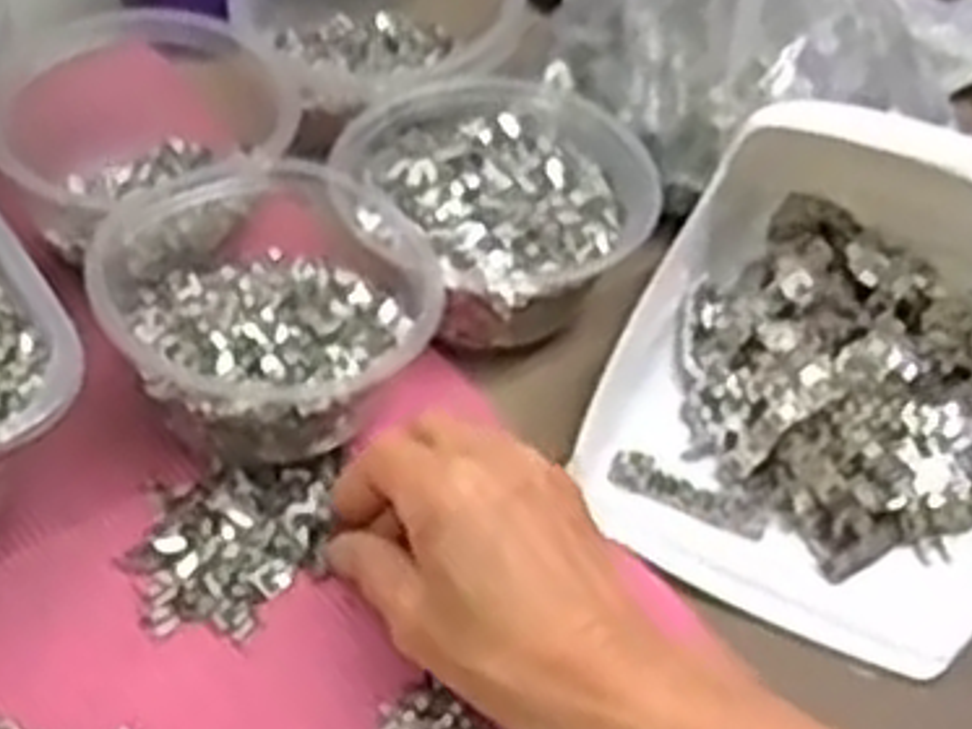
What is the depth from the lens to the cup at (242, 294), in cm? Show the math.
Edge pixels: (87, 298), (444, 298)
True size across the line of sight ~ 12.7 cm
Size in pixels = 444 - 87 = 357 px
Focal length ~ 1570 px
Distance from the camera = focal length * true size / size in pixels = 1570 * 12.7 / 357 = 55.9 cm
